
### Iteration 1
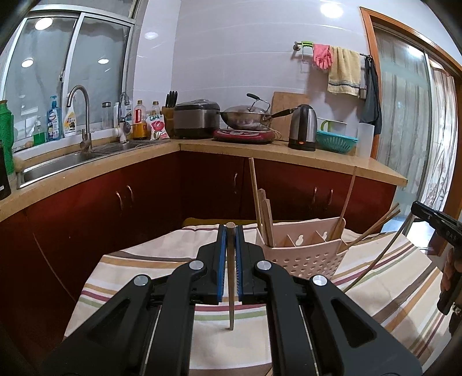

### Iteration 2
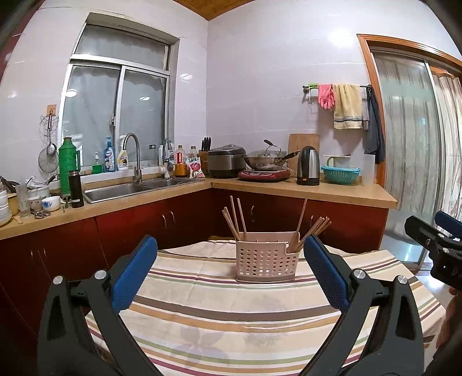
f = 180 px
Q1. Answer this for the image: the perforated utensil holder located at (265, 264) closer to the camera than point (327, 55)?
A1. yes

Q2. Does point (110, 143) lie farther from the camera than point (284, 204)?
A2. yes

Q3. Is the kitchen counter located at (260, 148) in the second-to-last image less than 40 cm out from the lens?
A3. no

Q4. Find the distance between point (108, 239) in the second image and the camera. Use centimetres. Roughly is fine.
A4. about 65 cm

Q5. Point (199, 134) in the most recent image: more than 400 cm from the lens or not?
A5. no

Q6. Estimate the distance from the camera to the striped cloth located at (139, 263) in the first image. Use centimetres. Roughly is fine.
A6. about 35 cm

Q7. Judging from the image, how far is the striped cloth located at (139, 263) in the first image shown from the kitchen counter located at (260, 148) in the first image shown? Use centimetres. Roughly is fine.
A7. about 63 cm

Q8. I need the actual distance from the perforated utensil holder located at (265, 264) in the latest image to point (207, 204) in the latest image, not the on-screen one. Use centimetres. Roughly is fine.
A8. about 79 cm

